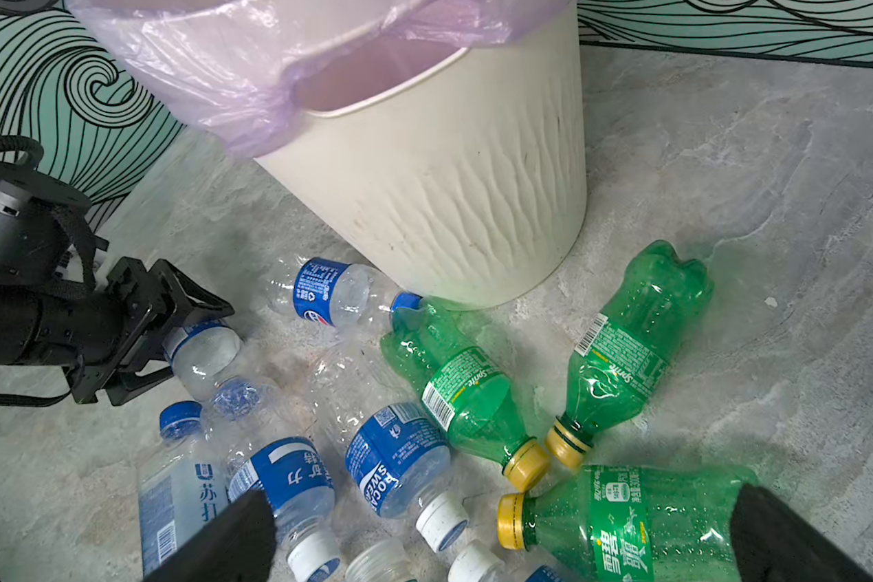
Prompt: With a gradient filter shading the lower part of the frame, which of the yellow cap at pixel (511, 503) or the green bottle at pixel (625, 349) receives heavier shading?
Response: the yellow cap

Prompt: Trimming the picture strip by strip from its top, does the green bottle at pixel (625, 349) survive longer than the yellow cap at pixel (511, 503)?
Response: no

